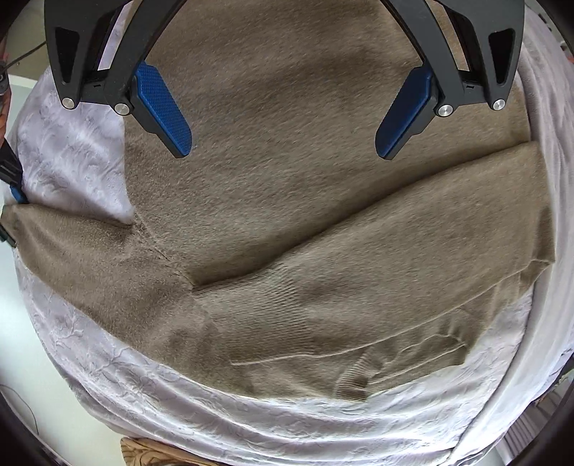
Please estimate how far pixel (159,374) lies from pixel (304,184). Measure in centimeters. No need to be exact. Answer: 25 cm.
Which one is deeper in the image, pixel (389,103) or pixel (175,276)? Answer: Pixel (175,276).
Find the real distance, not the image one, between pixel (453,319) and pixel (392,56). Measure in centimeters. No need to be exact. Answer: 24 cm.
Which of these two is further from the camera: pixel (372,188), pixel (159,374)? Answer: Pixel (159,374).
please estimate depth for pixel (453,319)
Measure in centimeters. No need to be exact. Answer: 15 cm.
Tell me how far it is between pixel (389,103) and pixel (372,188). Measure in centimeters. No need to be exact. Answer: 6 cm.
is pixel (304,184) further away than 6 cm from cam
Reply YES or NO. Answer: YES.
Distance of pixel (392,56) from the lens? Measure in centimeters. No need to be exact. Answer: 12 cm.
